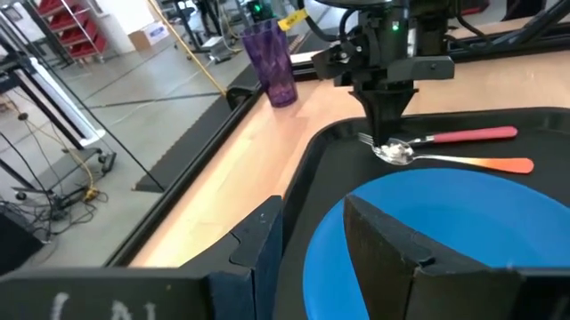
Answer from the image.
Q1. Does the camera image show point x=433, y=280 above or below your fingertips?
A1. Below.

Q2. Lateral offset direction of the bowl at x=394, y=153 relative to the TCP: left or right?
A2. Right.

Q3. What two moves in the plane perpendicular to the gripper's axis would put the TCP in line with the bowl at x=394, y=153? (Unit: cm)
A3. Right by 13.4 cm and down by 6.5 cm.

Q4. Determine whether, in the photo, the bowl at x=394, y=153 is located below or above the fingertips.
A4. Above.

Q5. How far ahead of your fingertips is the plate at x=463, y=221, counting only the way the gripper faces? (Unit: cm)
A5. Roughly 15.6 cm.

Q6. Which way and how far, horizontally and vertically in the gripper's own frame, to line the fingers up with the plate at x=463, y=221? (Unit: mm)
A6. Right by 168 mm and down by 100 mm.

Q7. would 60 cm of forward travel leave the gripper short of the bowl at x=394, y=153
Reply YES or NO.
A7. NO.

